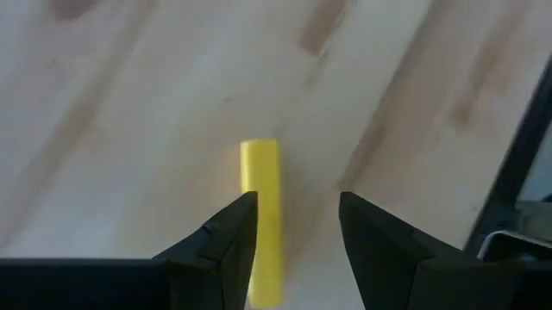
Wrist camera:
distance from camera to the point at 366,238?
approx. 8.2 centimeters
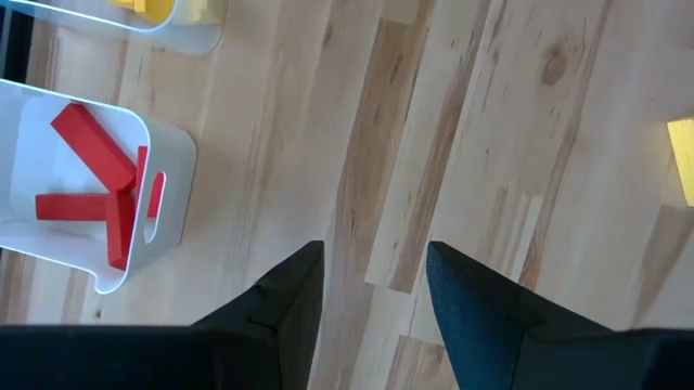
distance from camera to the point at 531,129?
approx. 30.0 centimeters
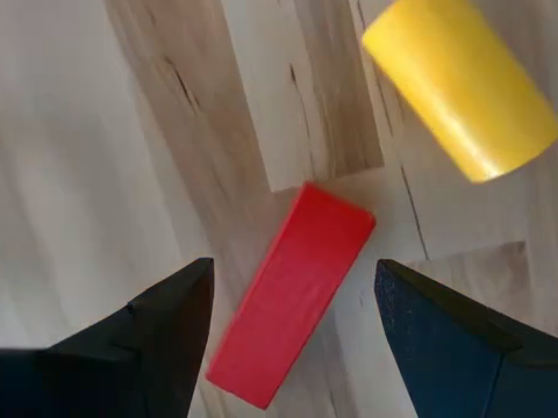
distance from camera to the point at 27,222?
approx. 16.5 centimeters
